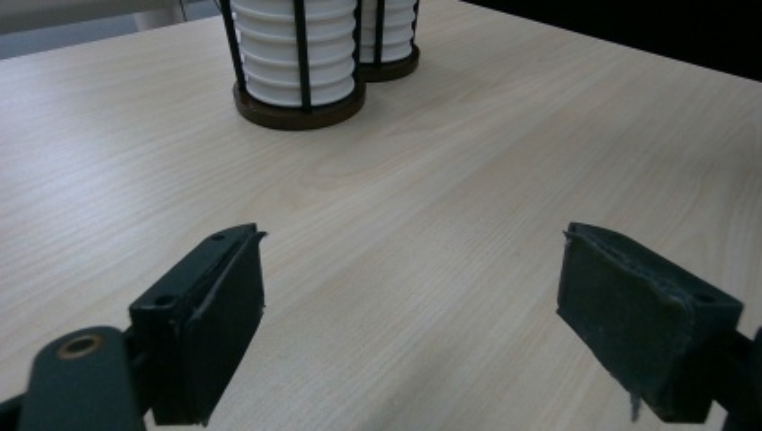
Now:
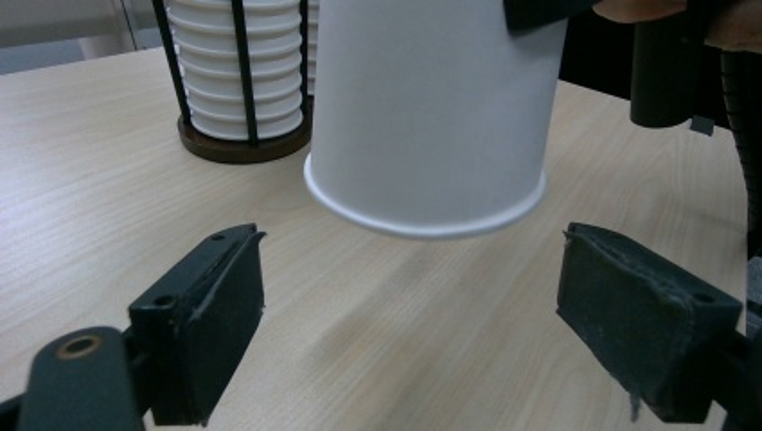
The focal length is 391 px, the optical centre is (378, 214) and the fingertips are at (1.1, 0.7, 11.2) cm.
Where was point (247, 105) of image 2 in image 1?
[301, 70]
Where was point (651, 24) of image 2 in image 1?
out of view
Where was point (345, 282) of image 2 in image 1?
[395, 252]
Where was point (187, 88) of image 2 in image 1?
[243, 54]
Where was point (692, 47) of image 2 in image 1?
out of view
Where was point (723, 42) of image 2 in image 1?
out of view
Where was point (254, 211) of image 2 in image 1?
[307, 176]
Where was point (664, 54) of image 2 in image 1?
out of view
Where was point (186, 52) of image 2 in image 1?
[242, 17]
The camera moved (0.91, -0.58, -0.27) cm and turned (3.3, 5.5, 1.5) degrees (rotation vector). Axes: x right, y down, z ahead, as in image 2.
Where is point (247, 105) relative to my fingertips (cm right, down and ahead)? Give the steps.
Match in image 1: (301, 70)
Lens distortion: small, but the point shifts too little to triangulate reliably
Depth ≈ 24.8 cm
Right of the camera = (x − centre x) × depth ÷ focal length = (247 − 378) × 24.8 ÷ 391 = -8.3 cm
Down from the camera = (y − centre y) × depth ÷ focal length = (105 − 214) × 24.8 ÷ 391 = -6.9 cm
Offset = (right, down, depth) − fingertips = (-8.3, -6.9, 24.8) − (1.1, 0.7, 11.2) = (-9.4, -7.6, 13.6) cm
Would the fingertips close on that exact spot? no
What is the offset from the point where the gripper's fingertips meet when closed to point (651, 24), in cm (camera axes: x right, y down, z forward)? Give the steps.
Match in image 1: out of view, so can't triangulate
Depth ≈ 15.5 cm
Right of the camera ≈ 11.0 cm
Down from the camera ≈ -7.7 cm
Offset = (right, down, depth) − fingertips = (11.0, -7.7, 15.5) − (1.1, 0.7, 11.2) = (9.9, -8.4, 4.3) cm
Would the fingertips close on that exact spot? no
